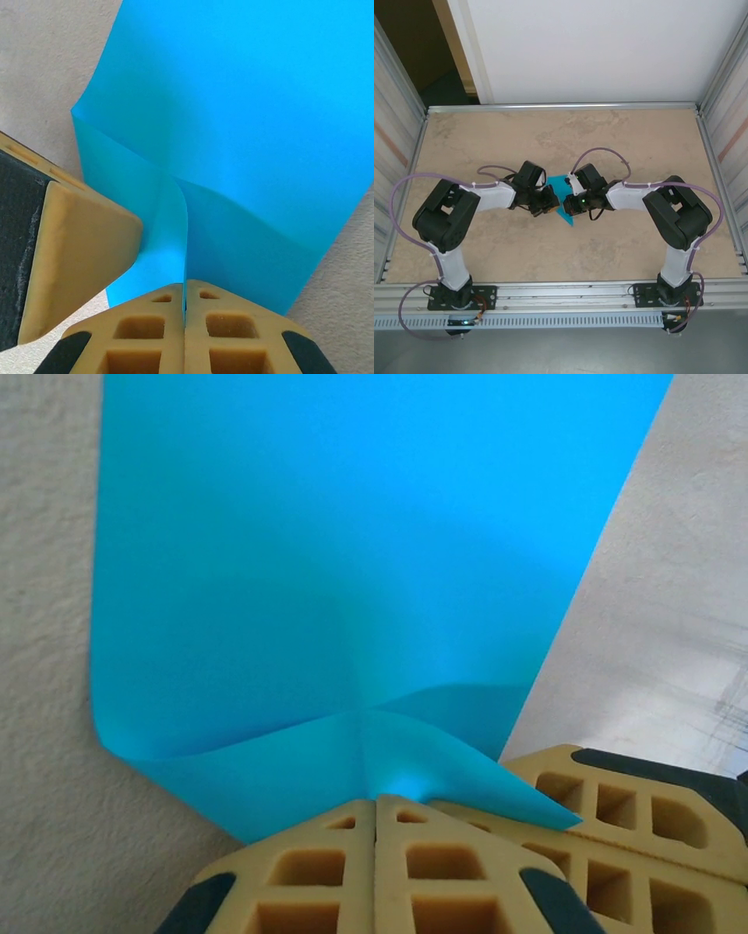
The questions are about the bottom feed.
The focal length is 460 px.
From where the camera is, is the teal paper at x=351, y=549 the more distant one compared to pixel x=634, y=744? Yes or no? No.
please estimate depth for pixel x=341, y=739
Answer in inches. 3.4 in.
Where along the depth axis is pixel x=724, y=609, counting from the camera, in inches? 9.6 in.
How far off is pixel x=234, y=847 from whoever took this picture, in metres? 0.081 m.
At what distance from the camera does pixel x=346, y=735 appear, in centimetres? 8.7 cm.
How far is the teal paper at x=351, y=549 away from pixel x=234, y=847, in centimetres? 5.7 cm.
